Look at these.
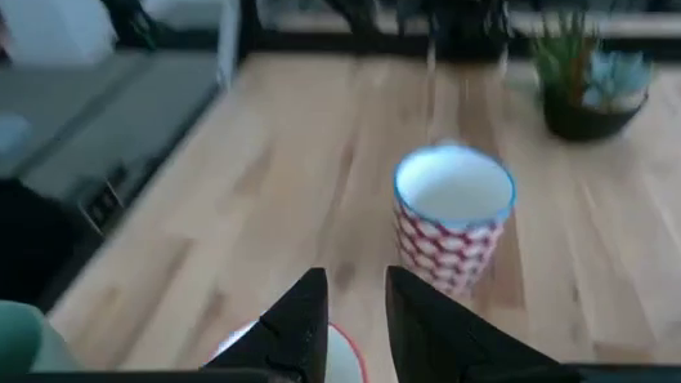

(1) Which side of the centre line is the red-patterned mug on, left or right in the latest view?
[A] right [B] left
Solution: [A]
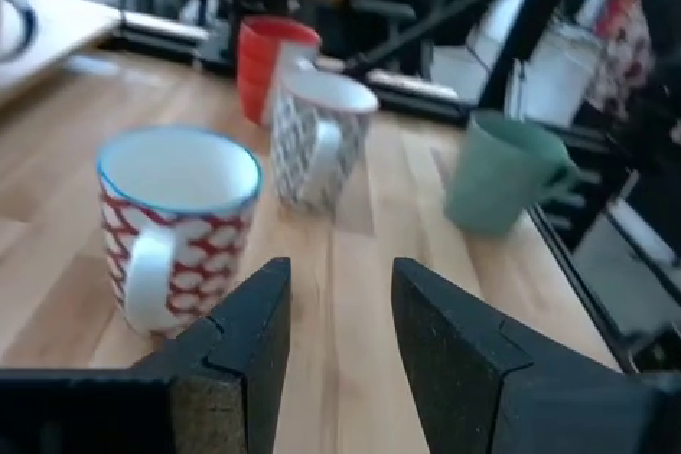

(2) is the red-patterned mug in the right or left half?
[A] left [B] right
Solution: [A]
